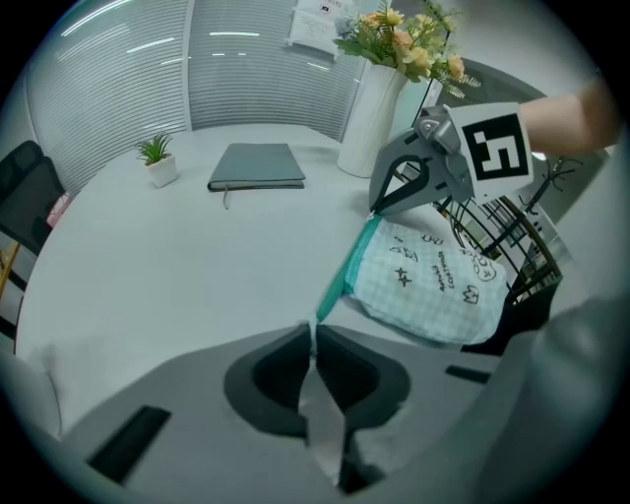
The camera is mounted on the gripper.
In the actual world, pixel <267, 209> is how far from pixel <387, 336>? about 0.194 meters
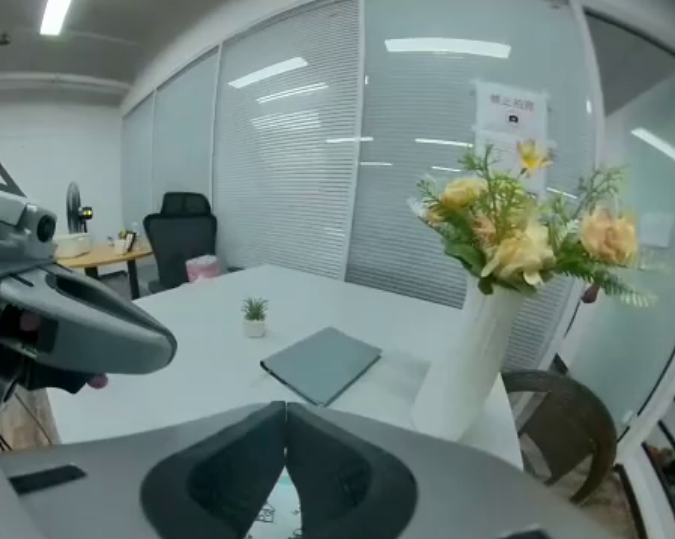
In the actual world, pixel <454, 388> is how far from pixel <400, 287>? about 0.903 meters
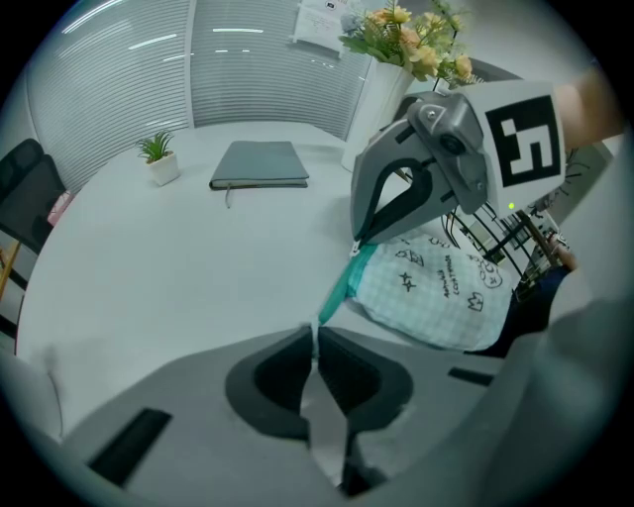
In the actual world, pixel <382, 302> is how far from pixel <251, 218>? about 0.165 meters
